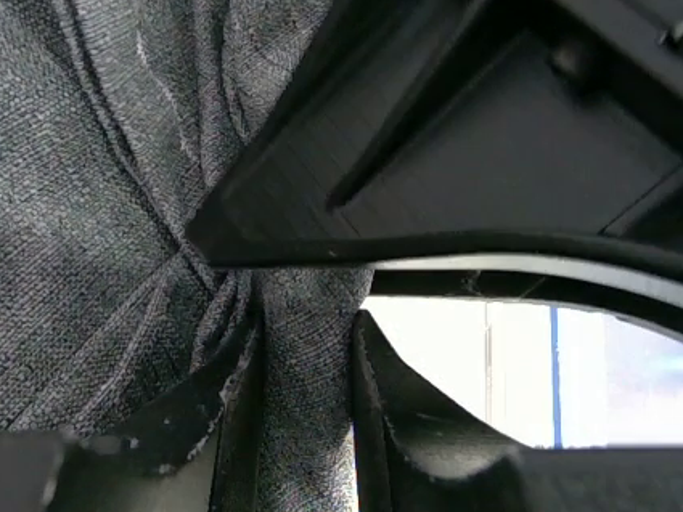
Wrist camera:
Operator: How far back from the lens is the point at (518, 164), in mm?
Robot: 102 millimeters
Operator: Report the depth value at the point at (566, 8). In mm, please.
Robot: 86 millimeters
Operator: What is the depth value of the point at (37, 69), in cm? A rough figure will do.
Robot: 12 centimeters
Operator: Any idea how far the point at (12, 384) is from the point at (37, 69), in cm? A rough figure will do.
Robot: 6 centimeters
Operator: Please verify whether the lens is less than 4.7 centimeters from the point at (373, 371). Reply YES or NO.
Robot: NO
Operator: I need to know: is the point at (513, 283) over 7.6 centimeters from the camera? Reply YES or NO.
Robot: YES
